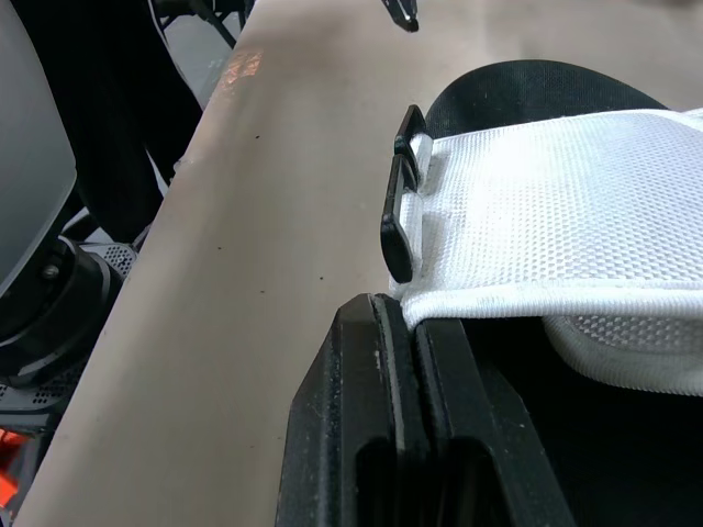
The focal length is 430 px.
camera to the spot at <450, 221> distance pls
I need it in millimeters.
95 mm.
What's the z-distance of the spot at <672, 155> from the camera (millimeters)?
97 mm, roughly.
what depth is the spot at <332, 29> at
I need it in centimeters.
29.2 cm or so.
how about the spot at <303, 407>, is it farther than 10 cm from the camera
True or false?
False.
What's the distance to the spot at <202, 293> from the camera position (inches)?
7.1 in, roughly.
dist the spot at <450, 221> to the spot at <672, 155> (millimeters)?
Estimated: 54 mm.
